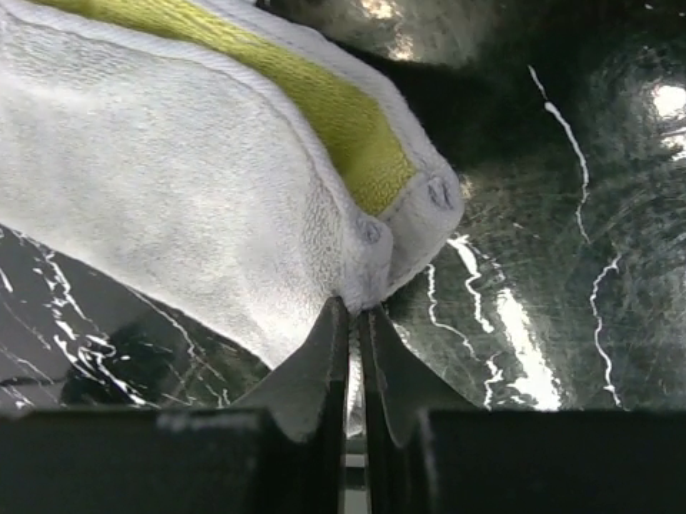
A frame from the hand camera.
Question: What is the true 3D distance from point 207,63 to point 393,242 in centimeters? Digits only.
Answer: 7.3

Question: What is the true 3D distance from point 216,379 to point 260,62 in centimeters? Digits only.
Answer: 17.4

Question: What is the true 3D distance from point 287,267 to point 53,83 in centimeters? Digits only.
Answer: 9.5

Question: Give me the range from the camera to point 53,83. Give it in centimeters. Digits only.
Answer: 17.9

